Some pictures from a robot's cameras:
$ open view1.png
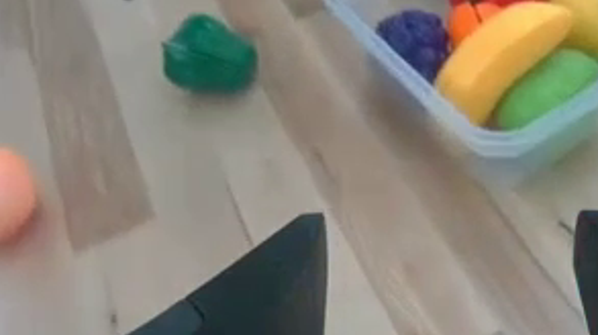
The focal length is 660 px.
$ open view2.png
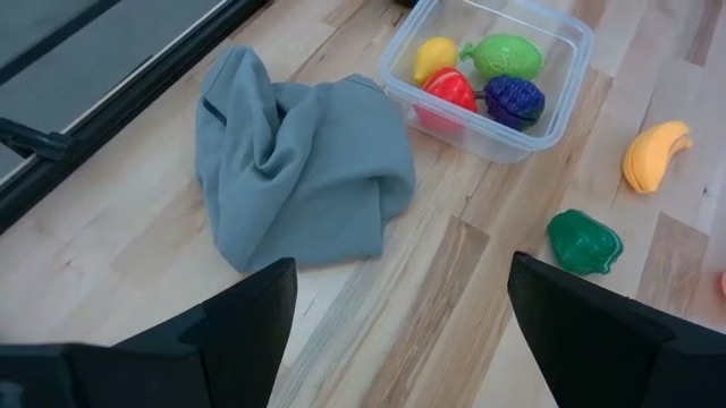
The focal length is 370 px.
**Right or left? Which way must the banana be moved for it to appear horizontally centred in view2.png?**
left

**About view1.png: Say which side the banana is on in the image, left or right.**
right

